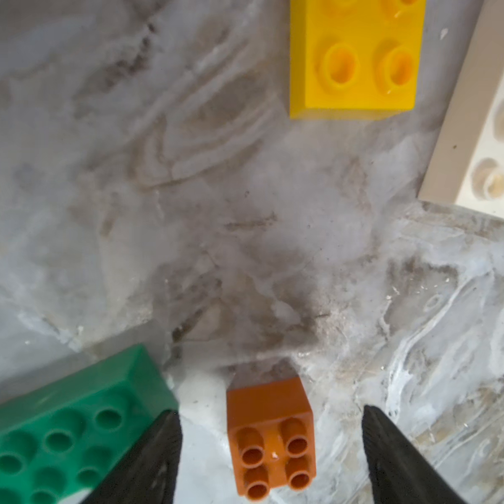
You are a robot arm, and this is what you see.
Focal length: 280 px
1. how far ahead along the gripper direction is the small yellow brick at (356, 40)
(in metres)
0.029 m or so.
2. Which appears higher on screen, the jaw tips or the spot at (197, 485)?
The jaw tips are higher in the image.
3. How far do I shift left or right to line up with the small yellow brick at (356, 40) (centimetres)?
About 2.2 cm right.
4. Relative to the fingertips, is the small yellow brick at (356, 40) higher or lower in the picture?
In the picture, the small yellow brick at (356, 40) appears higher than the fingertips.
